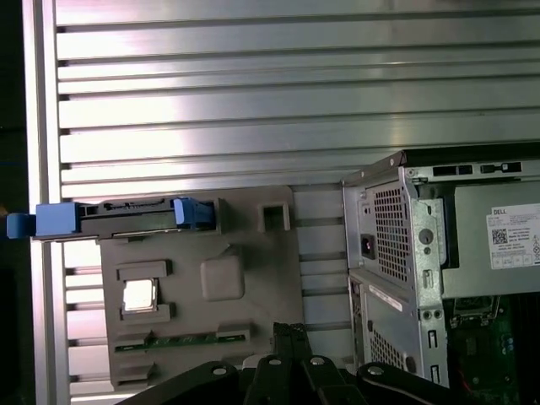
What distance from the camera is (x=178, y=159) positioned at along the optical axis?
1.245ft

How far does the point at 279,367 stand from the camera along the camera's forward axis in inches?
4.23

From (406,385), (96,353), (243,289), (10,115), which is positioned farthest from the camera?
(10,115)

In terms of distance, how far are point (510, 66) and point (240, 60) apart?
32.3 centimetres

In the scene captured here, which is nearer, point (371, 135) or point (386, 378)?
point (386, 378)

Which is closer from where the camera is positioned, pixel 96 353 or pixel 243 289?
pixel 243 289

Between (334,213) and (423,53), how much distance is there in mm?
218

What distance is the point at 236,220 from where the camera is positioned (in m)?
0.37

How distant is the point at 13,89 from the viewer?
3.867ft

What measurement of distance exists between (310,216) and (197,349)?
19.3 cm

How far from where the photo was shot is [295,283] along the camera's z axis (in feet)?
1.23

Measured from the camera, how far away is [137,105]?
38.0cm

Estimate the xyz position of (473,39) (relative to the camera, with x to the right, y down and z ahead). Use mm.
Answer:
(244, -200, 395)

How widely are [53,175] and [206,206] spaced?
202 millimetres

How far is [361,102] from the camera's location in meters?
0.39

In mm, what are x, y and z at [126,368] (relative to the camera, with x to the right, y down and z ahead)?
(-155, 175, 358)

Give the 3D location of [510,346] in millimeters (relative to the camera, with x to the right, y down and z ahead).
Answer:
(264, 154, 362)

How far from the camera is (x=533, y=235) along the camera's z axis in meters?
0.23

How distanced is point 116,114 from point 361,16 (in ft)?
1.01

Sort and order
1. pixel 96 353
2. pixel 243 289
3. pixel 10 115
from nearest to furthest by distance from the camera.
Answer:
1. pixel 243 289
2. pixel 96 353
3. pixel 10 115

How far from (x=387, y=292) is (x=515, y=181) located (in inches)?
4.66

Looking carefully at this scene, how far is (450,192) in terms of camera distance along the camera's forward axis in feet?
0.70
